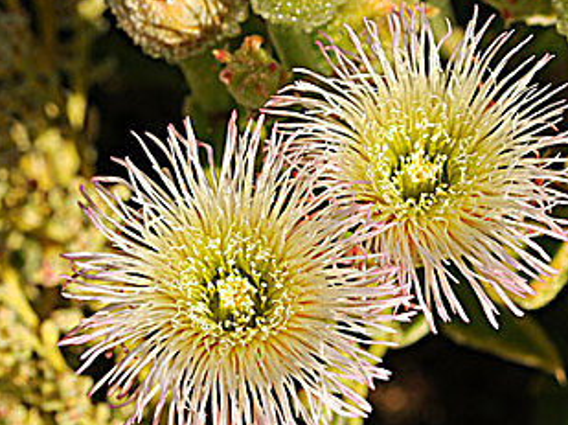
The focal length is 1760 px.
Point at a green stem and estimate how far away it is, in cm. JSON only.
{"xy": [206, 96], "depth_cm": 16.6}
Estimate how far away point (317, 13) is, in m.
0.153
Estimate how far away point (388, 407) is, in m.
0.210
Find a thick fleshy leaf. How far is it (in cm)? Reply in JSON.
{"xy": [508, 341], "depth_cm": 16.9}
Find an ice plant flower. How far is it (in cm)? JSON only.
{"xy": [228, 297], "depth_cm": 15.2}
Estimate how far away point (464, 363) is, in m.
0.214
